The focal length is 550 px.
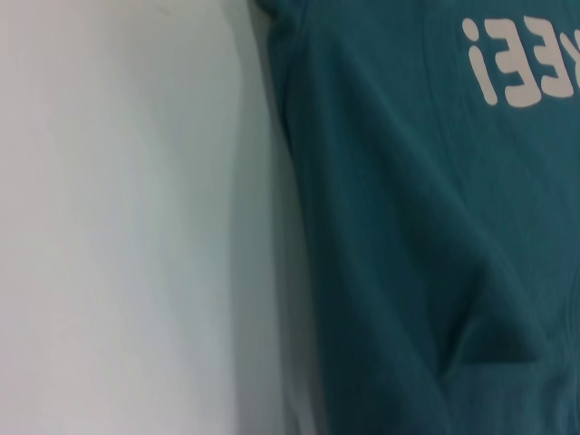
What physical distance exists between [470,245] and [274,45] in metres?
0.116

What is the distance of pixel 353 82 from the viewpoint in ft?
0.743

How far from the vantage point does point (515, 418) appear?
0.248 metres

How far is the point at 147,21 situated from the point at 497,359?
0.641 ft

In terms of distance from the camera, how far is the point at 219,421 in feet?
0.605

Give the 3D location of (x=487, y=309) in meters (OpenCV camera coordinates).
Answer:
(0.085, 0.037, 0.232)

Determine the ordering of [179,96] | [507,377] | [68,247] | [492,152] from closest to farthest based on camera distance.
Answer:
[68,247]
[179,96]
[507,377]
[492,152]

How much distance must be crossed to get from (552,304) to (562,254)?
33 millimetres

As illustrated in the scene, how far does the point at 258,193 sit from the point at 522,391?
14.8 cm

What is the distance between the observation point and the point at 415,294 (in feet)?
0.746

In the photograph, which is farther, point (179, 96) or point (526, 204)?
point (526, 204)

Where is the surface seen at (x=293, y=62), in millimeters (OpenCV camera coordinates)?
(4, -64, 222)

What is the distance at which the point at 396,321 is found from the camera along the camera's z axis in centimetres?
21.5

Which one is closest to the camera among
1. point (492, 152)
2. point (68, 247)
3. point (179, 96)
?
point (68, 247)

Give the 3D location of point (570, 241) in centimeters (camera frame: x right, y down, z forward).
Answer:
(16.0, 1.1, 31.1)

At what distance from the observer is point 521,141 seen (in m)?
0.309

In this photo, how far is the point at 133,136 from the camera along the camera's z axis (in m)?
0.192

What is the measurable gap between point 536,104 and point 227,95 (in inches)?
8.01

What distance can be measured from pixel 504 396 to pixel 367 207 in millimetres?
105

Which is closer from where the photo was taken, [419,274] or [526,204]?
[419,274]

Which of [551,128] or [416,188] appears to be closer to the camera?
[416,188]

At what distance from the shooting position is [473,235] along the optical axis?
9.33 inches

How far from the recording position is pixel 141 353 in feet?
0.579
